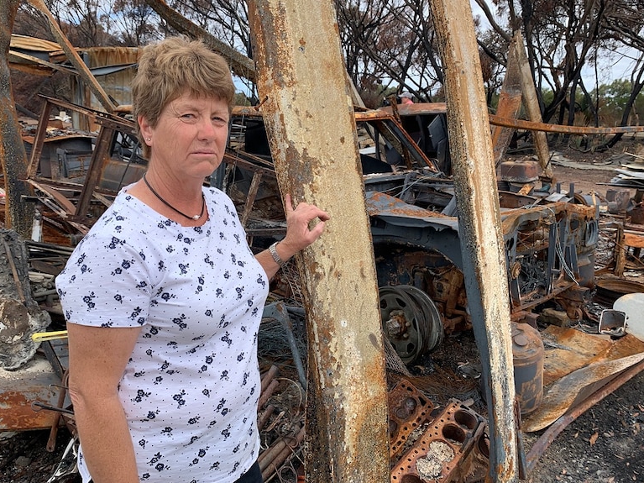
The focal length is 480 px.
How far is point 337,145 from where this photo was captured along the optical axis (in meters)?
1.56

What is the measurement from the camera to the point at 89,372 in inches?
42.8

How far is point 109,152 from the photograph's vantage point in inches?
229

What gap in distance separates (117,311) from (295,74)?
0.88 metres

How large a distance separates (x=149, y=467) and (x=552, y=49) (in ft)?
72.3

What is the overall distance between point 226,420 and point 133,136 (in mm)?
3851

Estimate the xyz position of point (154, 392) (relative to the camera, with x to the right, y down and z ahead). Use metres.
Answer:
(-0.44, 0.40, 1.24)

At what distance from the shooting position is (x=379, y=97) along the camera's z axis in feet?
75.4

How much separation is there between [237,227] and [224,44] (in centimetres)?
506

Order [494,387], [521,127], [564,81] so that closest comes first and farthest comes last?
[494,387] → [521,127] → [564,81]

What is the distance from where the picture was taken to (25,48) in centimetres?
1301

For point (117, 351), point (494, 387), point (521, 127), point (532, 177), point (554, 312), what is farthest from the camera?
point (532, 177)

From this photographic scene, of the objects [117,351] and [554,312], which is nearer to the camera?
[117,351]

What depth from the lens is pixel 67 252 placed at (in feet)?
15.0

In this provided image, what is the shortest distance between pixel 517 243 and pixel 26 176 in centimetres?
473

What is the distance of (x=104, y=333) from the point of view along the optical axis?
108 cm

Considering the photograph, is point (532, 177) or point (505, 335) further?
point (532, 177)

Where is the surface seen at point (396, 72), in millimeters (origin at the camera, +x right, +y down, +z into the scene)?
(3252, -7360, 20900)

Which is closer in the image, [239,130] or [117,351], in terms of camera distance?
[117,351]

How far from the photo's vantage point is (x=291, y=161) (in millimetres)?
1496

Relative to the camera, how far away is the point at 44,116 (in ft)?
14.9

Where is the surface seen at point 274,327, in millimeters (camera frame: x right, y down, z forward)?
(-416, 742, 4129)

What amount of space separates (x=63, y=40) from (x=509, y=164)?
6238 mm
